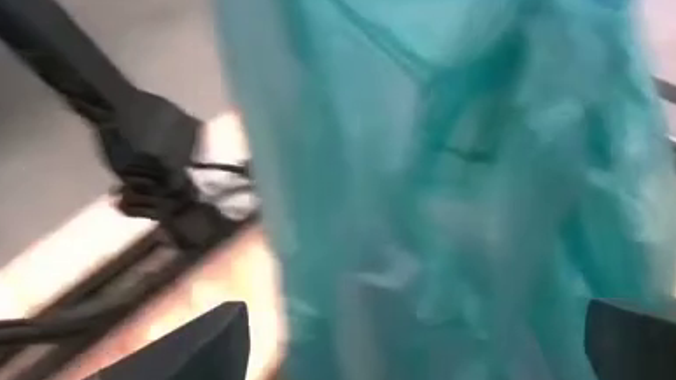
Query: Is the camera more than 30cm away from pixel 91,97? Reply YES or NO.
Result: YES
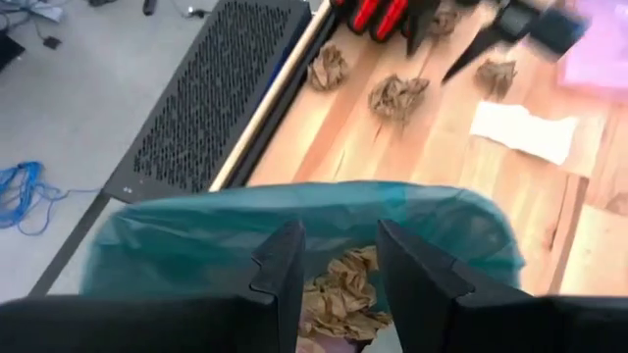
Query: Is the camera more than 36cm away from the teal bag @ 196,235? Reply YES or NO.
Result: NO
